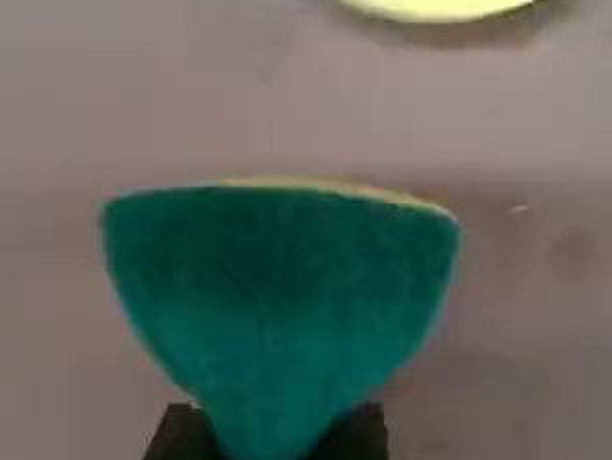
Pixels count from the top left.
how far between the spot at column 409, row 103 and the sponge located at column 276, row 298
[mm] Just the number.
140
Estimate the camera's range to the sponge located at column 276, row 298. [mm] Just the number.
131
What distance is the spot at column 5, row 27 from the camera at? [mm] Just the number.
281
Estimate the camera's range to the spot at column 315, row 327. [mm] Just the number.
130
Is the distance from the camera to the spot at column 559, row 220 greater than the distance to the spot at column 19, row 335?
Nope.
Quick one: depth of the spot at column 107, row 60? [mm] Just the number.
275
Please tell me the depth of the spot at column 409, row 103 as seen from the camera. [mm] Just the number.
255
